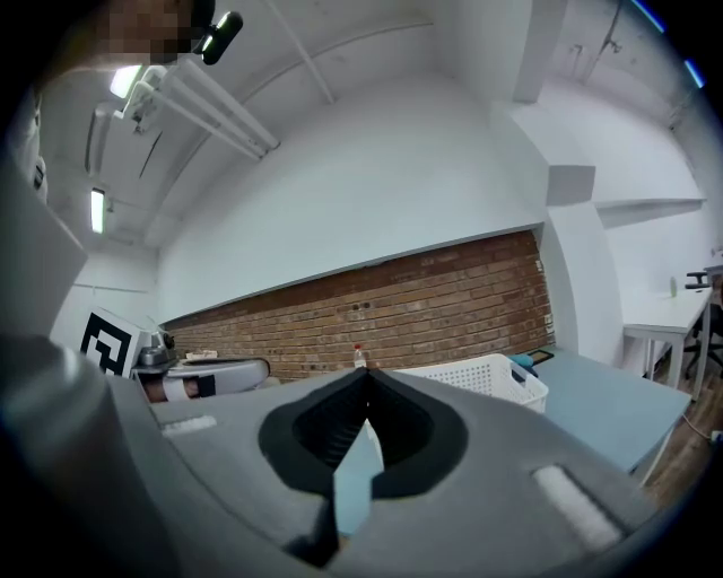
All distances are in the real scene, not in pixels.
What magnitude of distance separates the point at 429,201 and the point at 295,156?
1158mm

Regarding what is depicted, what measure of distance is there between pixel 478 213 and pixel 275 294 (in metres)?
1.43

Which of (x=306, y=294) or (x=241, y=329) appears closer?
(x=306, y=294)

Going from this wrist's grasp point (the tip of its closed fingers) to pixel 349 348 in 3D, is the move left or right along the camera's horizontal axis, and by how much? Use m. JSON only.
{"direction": "left", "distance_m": 0.082}

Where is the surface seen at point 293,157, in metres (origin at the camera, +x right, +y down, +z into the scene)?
(-0.589, -1.057, 1.170)

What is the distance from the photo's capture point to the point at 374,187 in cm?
91.7

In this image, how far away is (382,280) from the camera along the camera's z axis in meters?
0.99

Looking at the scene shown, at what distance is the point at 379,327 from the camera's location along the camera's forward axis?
3.189 feet

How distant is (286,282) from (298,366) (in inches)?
23.78

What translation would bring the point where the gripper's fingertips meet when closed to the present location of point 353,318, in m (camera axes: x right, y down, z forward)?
(-0.060, 0.157, 0.920)

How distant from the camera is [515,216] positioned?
671mm

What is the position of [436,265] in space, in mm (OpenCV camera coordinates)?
(405, -104, 908)

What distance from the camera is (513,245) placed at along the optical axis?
776mm

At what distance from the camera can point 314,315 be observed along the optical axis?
1111 millimetres

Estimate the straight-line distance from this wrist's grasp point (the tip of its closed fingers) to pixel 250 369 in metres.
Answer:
0.12

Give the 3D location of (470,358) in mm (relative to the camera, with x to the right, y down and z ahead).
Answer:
(579, 403, 801)

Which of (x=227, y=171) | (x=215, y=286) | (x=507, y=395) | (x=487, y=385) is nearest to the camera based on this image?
(x=507, y=395)

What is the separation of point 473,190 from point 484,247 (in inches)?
12.55

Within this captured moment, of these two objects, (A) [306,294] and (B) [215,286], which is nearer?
(A) [306,294]

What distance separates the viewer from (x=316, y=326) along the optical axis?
109.8 cm

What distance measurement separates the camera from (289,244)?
1064 millimetres

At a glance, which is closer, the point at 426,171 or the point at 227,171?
the point at 426,171

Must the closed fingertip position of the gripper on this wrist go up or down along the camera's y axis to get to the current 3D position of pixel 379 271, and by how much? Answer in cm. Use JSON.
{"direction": "up", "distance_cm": 13.0}

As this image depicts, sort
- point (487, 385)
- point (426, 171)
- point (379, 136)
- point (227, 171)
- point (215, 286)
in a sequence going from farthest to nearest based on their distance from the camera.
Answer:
point (227, 171), point (215, 286), point (379, 136), point (426, 171), point (487, 385)

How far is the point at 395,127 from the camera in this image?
0.92m

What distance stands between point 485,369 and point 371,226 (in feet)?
2.67

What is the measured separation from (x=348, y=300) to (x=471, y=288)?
0.71 metres
